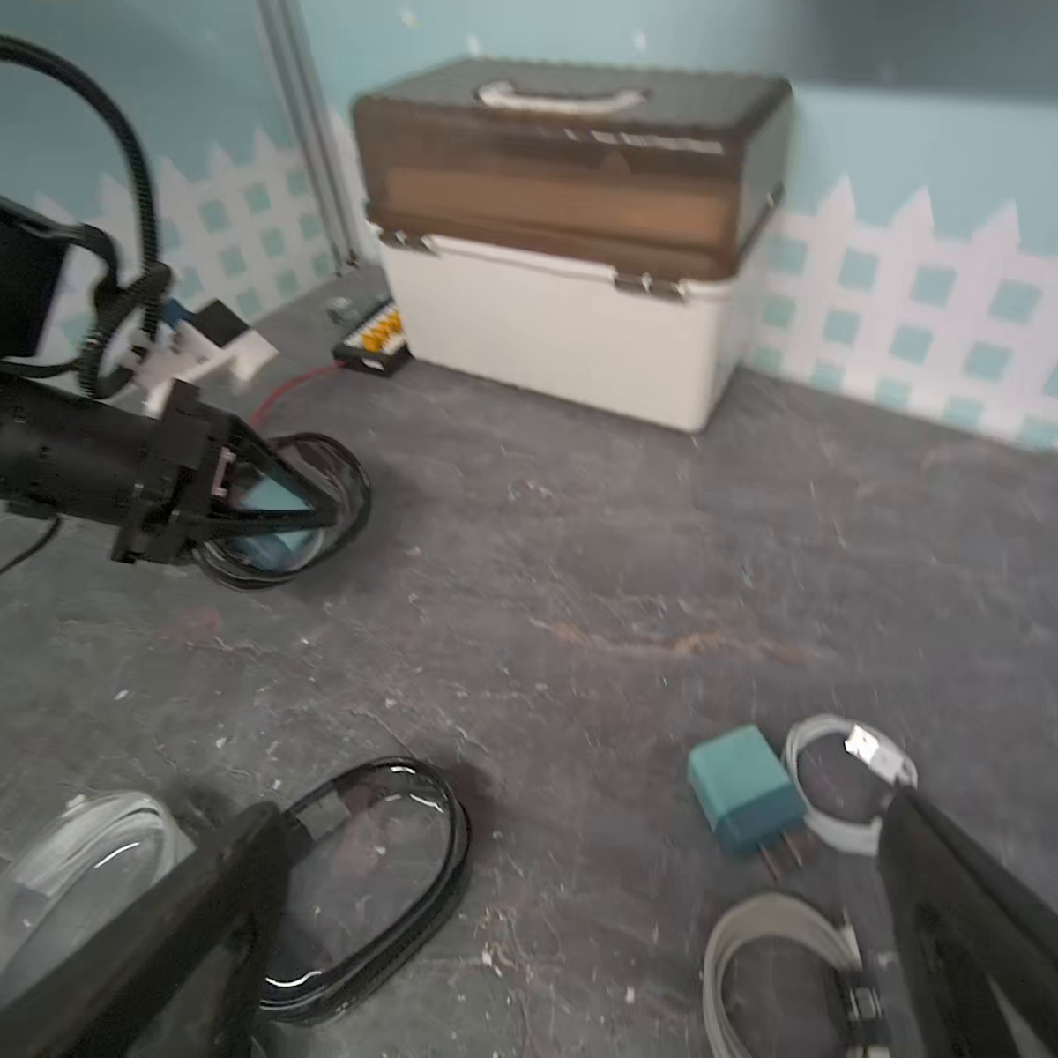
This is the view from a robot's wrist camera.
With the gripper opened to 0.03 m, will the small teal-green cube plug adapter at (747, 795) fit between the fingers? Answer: no
